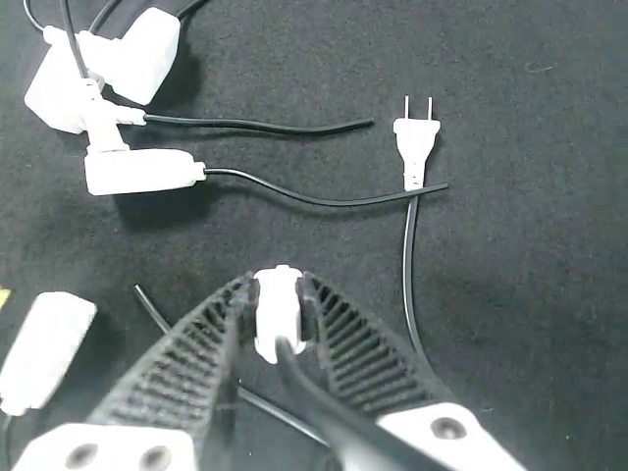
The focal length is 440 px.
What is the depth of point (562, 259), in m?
0.226
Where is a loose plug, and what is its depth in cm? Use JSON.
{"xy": [415, 138], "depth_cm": 24.2}
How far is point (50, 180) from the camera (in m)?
0.254
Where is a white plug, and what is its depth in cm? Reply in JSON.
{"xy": [277, 324], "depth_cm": 12.1}
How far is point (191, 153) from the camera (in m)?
0.254
